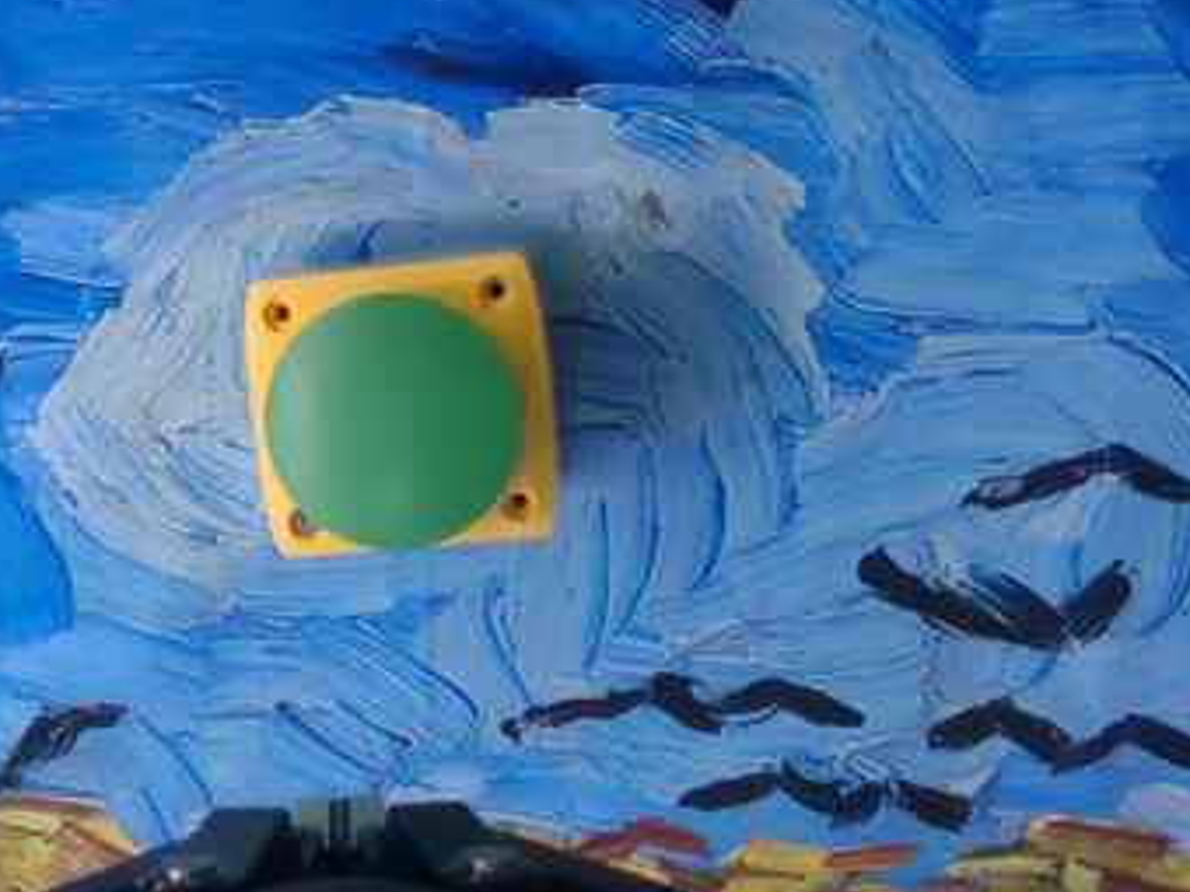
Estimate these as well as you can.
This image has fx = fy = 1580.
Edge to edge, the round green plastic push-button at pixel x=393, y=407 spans 6 centimeters.
